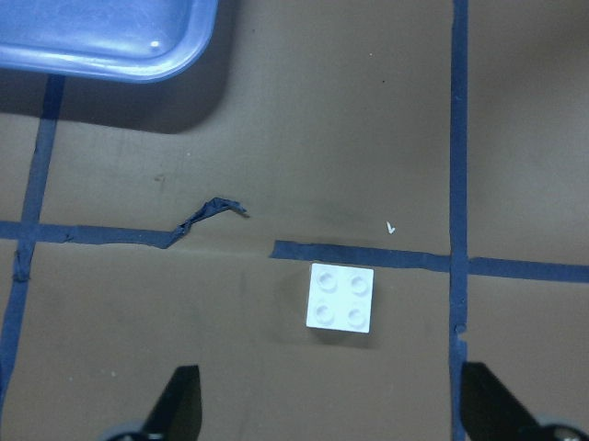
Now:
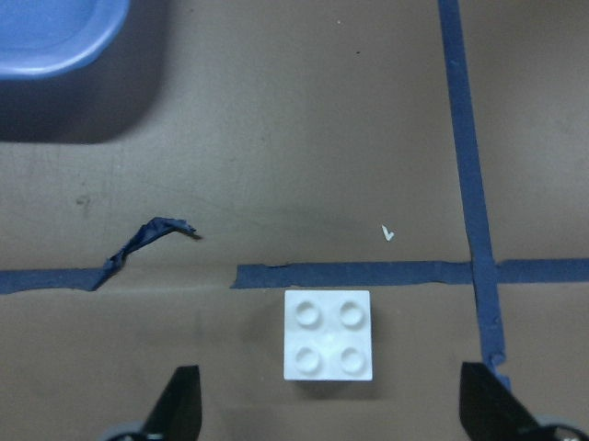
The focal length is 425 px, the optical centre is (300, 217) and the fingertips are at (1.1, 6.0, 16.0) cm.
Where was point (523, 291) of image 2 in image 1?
[486, 282]
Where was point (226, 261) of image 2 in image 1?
[267, 236]
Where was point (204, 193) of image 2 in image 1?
[254, 182]
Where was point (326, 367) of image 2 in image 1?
[337, 321]
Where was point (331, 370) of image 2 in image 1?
[340, 323]
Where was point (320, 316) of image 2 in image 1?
[336, 284]
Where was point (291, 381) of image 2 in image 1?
[310, 328]
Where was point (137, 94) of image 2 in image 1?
[206, 96]
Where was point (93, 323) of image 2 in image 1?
[164, 273]
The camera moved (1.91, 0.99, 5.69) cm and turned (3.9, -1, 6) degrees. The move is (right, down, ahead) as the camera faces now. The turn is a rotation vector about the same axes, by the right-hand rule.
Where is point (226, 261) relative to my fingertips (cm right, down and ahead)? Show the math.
Match in image 1: (267, 236)
Lens distortion: small
Without the rotation = (267, 236) rotated by (-3.9, 1, -6) degrees = (278, 268)
Disparity in x = 278 - 226 = 52 px
Pixels from centre = 278 - 300 = -22 px
Depth = (focal length * move right - pixels from centre * move ahead) / disparity = (425 * 1.91 - (-22) * 5.69) / 52 = (811.75 - (-125.18)) / 52 = 936.93 / 52 = 18.0 cm
Right of the camera = (x - centre x) * depth / focal length = (226 - 300) * 18.0 / 425 = -3.1 cm
Down from the camera = (y - centre y) * depth / focal length = (261 - 217) * 18.0 / 425 = 1.9 cm
From the fingertips = (right, down, depth) - fingertips = (-3.1, 1.9, 18.0) - (1.1, 6.0, 16.0) = (-4.2, -4.1, 2.0) cm
Is that point where the fingertips would close? no
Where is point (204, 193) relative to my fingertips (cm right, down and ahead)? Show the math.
Match in image 1: (254, 182)
Lens distortion: small
Without the rotation = (254, 182) rotated by (-3.9, 1, -6) degrees = (260, 216)
Disparity in x = 260 - 204 = 56 px
Pixels from centre = 260 - 300 = -40 px
Depth = (focal length * move right - pixels from centre * move ahead) / disparity = (425 * 1.91 - (-40) * 5.69) / 56 = (811.75 - (-227.6)) / 56 = 1039.35 / 56 = 18.6 cm
Right of the camera = (x - centre x) * depth / focal length = (204 - 300) * 18.6 / 425 = -4.2 cm
Down from the camera = (y - centre y) * depth / focal length = (193 - 217) * 18.6 / 425 = -1.1 cm
From the fingertips = (right, down, depth) - fingertips = (-4.2, -1.1, 18.6) - (1.1, 6.0, 16.0) = (-5.3, -7.1, 2.6) cm
Is that point where the fingertips would close? no
